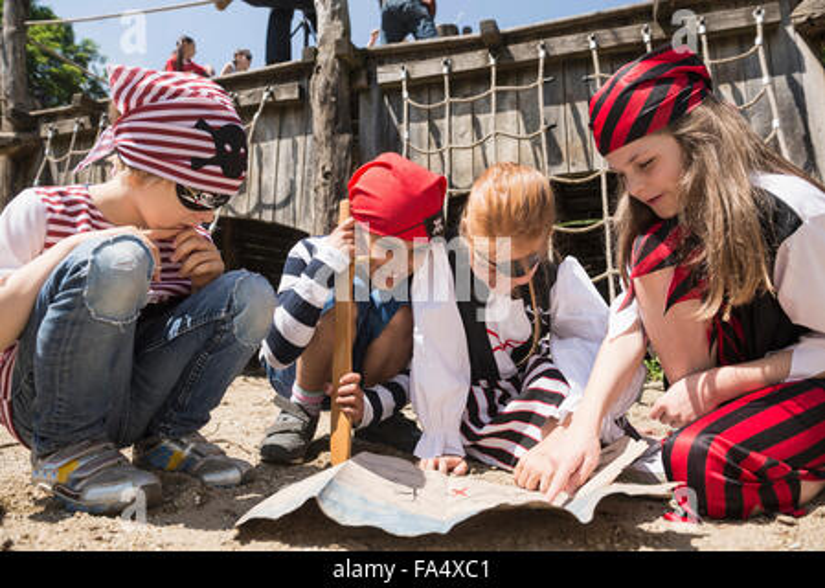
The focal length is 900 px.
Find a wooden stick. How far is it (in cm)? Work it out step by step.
Position in the image: (342, 355)
Endpoints: (337, 463), (346, 201)
Apparent size = sqrt((346 - 337)**2 + (463 - 201)**2) = 262 px
True size ~ 52.3 cm
Depth = focal length * true size / apparent size = 900 * 52.3 / 262 = 179.7 cm
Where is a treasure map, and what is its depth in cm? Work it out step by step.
Position in the image: (441, 493)
Endpoints: (239, 522), (673, 486)
Apparent size = sqrt((673 - 239)**2 + (522 - 486)**2) = 435 px
True size ~ 68.7 cm
Depth = focal length * true size / apparent size = 900 * 68.7 / 435 = 142.1 cm
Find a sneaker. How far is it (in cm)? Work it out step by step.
Position in the image: (94, 478)
Endpoints: (32, 465), (160, 493)
Apparent size = sqrt((160 - 32)**2 + (493 - 465)**2) = 131 px
True size ~ 21.4 cm
Depth = focal length * true size / apparent size = 900 * 21.4 / 131 = 147.0 cm
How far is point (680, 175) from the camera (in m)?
1.537
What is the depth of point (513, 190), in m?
1.780
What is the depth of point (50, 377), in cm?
147.2
